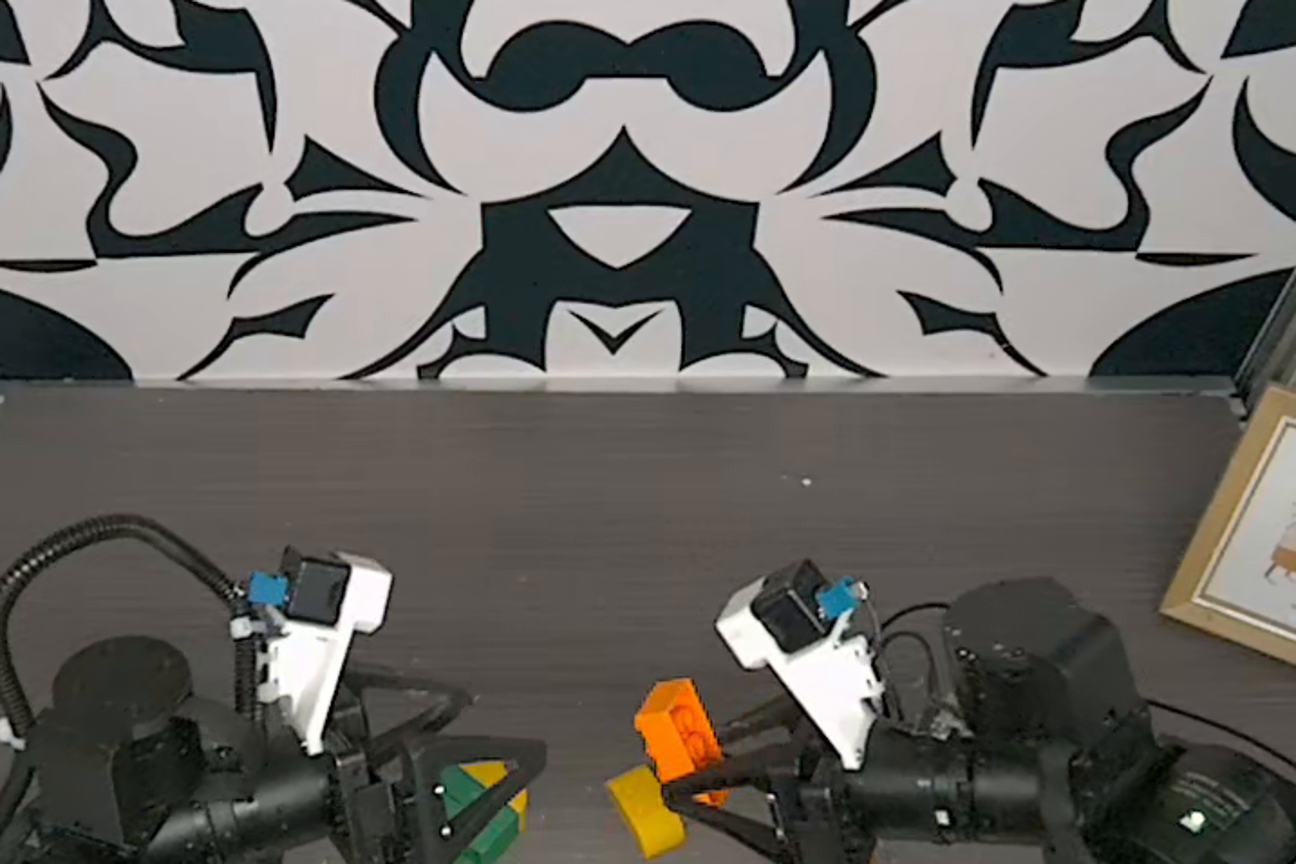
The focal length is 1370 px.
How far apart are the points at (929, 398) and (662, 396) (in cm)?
24.5
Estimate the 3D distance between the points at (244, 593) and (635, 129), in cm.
60.1
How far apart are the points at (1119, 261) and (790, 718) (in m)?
0.70
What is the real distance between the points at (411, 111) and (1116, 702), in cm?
73.0
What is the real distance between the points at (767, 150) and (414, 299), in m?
0.32
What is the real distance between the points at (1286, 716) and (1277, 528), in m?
0.15
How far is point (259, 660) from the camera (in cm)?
62.4
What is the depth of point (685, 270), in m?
1.17
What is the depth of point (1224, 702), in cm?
106.4
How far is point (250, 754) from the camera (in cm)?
63.8
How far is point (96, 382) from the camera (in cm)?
125.6
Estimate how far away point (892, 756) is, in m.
0.63
